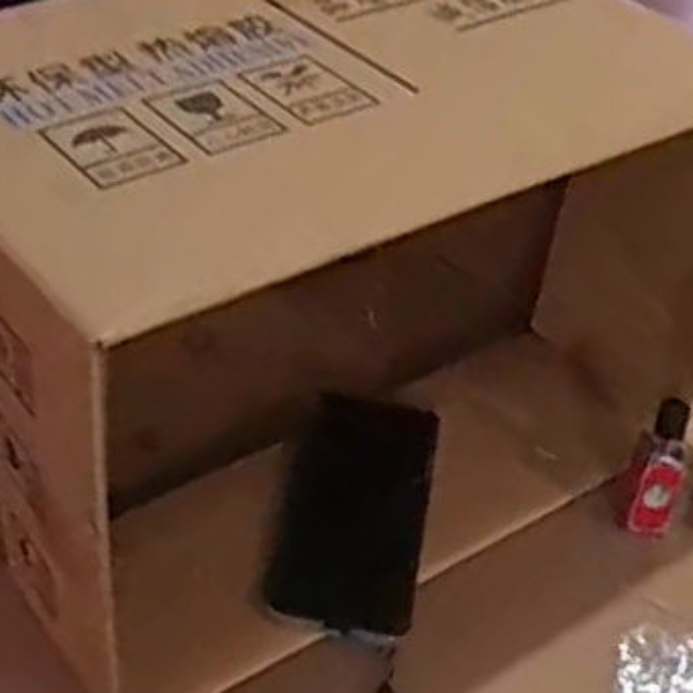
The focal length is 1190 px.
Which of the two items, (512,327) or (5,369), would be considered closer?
(5,369)

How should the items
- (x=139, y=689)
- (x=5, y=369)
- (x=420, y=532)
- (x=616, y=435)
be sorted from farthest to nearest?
(x=616, y=435) → (x=420, y=532) → (x=139, y=689) → (x=5, y=369)

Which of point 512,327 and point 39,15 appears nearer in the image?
point 39,15

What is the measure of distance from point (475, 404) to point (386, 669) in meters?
0.197

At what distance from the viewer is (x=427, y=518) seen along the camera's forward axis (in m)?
0.661

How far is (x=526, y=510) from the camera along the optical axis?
0.689 m

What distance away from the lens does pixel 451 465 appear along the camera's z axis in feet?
2.276

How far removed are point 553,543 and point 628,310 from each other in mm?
149

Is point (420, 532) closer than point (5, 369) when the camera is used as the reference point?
No

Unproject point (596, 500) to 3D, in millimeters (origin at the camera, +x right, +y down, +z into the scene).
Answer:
(147, 91, 700)

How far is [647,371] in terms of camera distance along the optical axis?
0.743 m

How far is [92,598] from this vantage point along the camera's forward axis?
53.6cm

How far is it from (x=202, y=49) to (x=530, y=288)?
0.272 m

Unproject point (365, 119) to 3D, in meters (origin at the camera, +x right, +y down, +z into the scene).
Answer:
(0.009, -0.104, 0.552)

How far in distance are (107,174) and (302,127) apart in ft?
0.306

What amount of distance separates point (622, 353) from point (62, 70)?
14.83 inches

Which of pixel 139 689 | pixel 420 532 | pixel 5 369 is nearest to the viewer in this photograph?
pixel 5 369

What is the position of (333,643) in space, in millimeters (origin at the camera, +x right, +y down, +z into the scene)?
(-7, 154, 607)

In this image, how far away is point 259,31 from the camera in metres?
0.609

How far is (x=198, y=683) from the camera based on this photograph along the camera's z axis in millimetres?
586

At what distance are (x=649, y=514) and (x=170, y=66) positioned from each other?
0.357 metres

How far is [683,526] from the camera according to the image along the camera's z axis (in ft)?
2.275

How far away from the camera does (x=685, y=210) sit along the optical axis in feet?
2.164
